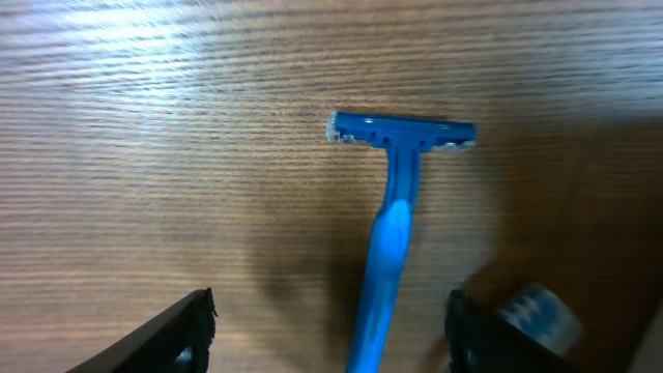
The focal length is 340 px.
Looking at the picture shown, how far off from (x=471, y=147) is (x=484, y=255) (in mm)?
42

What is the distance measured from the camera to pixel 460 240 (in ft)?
0.399

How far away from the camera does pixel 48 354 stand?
0.131 metres

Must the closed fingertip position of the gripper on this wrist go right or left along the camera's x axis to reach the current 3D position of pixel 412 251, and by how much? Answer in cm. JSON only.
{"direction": "right", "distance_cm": 3.0}

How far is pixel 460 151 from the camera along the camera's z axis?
0.350ft

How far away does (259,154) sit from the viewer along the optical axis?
10.7 centimetres

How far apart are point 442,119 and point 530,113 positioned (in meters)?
0.029

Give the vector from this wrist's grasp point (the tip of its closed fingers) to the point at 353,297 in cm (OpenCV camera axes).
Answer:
(0.9, 0.9, 3.3)

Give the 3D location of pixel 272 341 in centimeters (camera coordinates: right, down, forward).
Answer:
(-2.4, 6.2, 13.4)

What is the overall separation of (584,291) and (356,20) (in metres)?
0.135

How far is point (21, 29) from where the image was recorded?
9.1 cm

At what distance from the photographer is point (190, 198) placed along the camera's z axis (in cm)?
11.1

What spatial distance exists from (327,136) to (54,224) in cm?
9.7

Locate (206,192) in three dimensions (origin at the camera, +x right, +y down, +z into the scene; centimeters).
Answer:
(-4.2, 0.2, 11.0)

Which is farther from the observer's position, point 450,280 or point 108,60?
point 450,280

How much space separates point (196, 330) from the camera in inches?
3.32

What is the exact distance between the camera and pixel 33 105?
98 mm

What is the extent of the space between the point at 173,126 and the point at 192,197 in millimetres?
23

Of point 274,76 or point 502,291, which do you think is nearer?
point 274,76

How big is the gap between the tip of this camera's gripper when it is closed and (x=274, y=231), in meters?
0.034

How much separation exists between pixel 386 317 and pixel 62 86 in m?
0.122

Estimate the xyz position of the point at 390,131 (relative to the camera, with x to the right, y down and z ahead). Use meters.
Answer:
(0.016, -0.016, 0.095)

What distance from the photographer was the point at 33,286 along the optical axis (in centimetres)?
12.0

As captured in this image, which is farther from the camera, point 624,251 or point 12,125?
point 624,251

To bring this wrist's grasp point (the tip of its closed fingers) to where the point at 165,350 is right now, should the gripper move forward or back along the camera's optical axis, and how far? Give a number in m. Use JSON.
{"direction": "back", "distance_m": 0.026}
